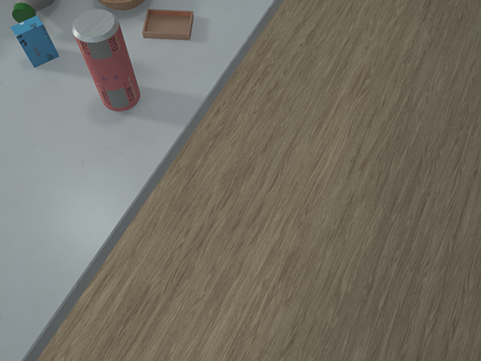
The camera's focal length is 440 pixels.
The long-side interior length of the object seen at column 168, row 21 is 2.6 inches.
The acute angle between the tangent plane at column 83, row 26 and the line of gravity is 90 degrees.
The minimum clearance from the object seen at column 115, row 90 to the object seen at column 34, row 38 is 4.0 inches.
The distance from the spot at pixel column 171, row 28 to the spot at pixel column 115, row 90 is 6.9 inches.
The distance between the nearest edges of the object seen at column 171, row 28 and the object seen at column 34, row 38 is 5.0 inches.
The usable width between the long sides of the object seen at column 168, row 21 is 1.8 inches.
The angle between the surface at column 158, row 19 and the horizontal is 0 degrees.
